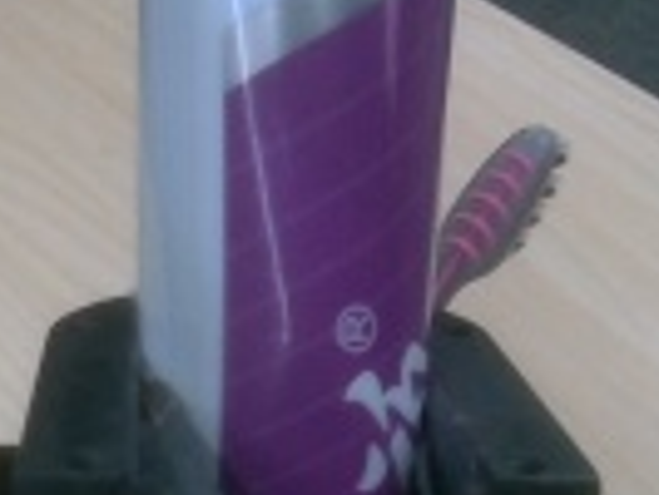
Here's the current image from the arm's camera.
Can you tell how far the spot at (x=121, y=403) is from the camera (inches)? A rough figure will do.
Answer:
3 in
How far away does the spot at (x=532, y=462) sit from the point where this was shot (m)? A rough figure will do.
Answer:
0.07 m
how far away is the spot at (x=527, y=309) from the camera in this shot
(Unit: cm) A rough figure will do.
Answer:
40 cm
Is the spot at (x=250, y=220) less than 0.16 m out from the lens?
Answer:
Yes
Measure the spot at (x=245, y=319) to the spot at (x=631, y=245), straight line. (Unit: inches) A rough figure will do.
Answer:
15 in
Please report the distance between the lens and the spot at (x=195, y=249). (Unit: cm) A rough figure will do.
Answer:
7 cm
